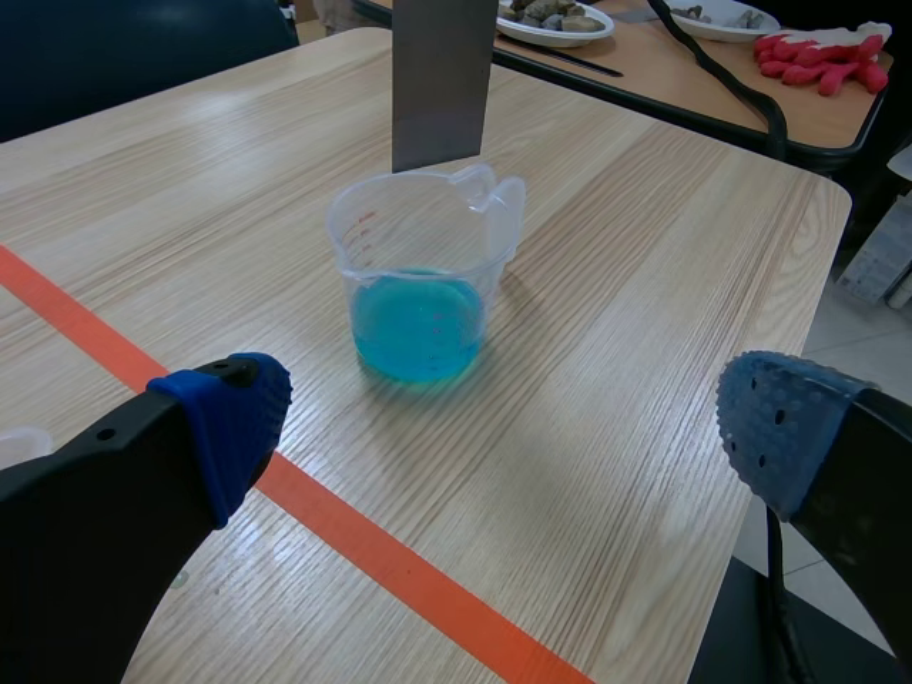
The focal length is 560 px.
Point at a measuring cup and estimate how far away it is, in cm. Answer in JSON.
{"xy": [425, 241], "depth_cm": 33.0}
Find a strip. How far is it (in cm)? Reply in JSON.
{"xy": [479, 630], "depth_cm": 22.7}
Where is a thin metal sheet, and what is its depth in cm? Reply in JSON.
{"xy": [442, 36], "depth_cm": 35.5}
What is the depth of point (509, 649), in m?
0.22
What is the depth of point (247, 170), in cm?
45.1
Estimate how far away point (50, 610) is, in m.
0.06
